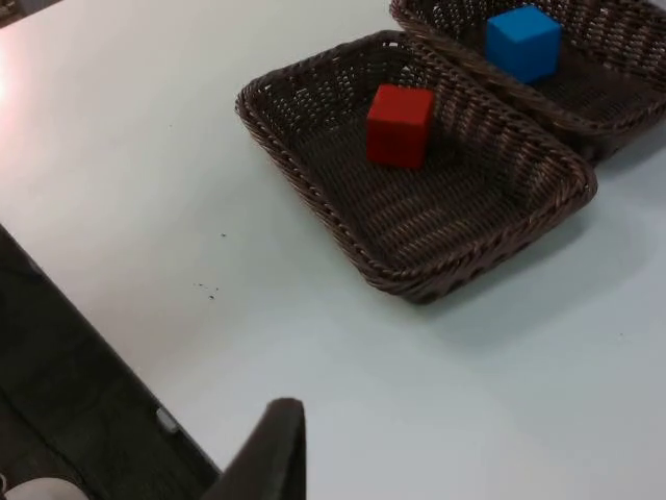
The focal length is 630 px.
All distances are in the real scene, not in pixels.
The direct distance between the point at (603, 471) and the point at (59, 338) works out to 130.6 centimetres.
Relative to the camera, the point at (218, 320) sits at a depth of 49.5 centimetres.
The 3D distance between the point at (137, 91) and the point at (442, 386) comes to 49.1 centimetres.
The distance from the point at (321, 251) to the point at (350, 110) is 17.6 centimetres.
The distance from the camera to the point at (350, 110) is 63.2 centimetres.
